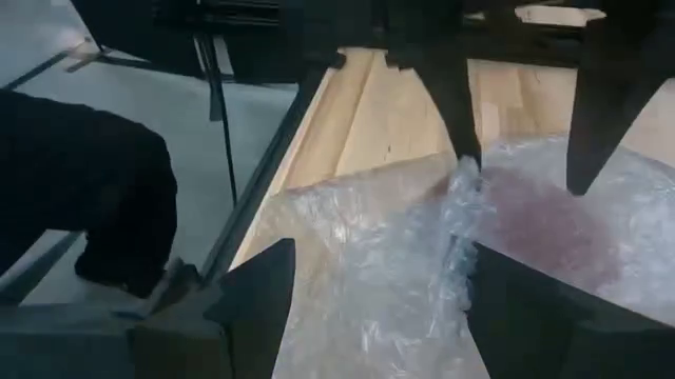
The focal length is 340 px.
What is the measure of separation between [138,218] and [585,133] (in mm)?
760

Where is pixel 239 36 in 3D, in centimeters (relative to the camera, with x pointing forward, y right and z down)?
(49.1, -14.1, -22.4)

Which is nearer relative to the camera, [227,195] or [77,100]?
[227,195]

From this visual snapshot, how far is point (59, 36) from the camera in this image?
205.2 centimetres

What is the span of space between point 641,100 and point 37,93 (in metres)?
2.292

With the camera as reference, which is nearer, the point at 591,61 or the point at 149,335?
the point at 149,335

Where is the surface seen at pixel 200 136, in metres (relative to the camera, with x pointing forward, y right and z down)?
(1.459, -0.585, -0.234)

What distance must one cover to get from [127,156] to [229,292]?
2.108 feet

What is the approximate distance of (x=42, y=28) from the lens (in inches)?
83.40

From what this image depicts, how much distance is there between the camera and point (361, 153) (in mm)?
330

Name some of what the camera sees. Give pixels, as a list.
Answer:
- mug (526, 215)

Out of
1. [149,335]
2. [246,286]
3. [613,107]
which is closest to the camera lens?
[149,335]

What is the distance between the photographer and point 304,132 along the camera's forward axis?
1.153 ft

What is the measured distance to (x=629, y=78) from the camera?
4.74 inches

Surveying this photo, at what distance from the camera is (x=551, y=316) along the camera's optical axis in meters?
0.062

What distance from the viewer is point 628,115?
0.419ft

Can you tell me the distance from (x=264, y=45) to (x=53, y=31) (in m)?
2.430

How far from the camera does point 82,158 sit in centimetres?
55.6
